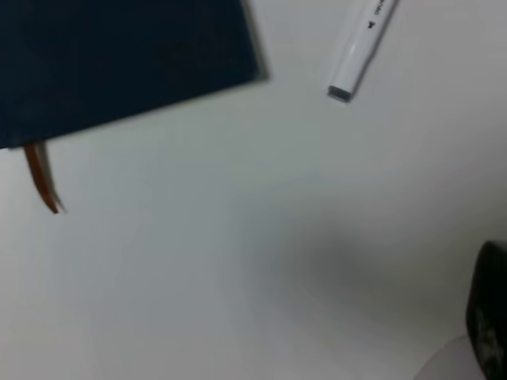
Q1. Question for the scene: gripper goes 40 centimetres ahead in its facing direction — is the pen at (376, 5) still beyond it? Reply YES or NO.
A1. NO

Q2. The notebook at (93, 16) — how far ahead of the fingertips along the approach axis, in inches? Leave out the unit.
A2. 9.2

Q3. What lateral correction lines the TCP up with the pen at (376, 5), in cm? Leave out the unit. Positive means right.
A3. +10.4

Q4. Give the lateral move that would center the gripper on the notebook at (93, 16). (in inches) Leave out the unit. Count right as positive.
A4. -2.4

